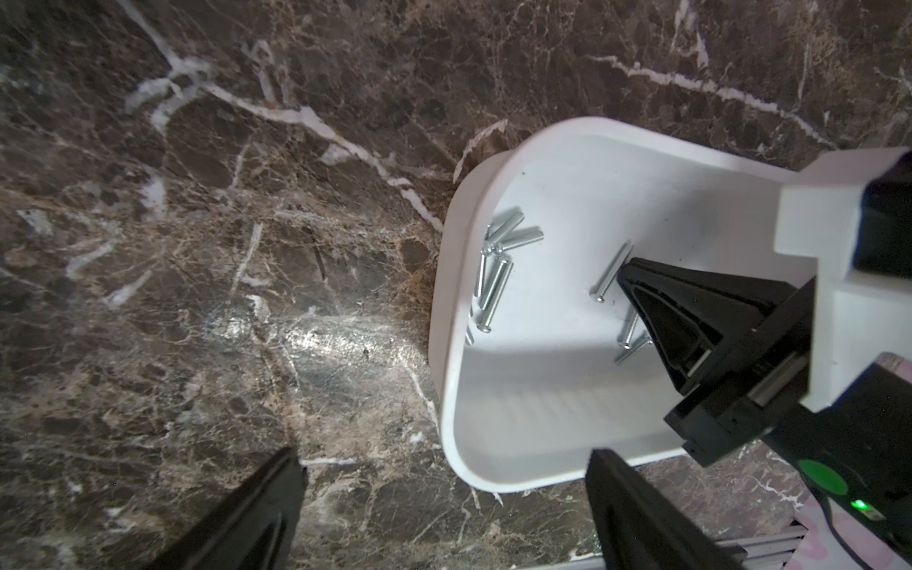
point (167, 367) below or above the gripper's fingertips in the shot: Above
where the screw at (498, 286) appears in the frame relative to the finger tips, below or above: Above
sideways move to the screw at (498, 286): Right: 32 millimetres
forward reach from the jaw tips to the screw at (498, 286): 112 millimetres
